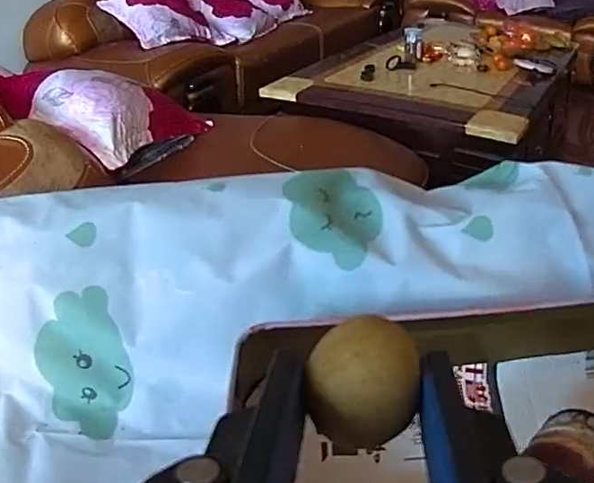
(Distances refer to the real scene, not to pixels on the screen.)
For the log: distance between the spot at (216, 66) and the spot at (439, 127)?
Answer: 1.07 m
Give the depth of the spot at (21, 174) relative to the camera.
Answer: 0.90 m
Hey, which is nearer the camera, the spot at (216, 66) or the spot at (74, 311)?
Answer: the spot at (74, 311)
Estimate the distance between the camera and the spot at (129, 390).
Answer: 0.22 m
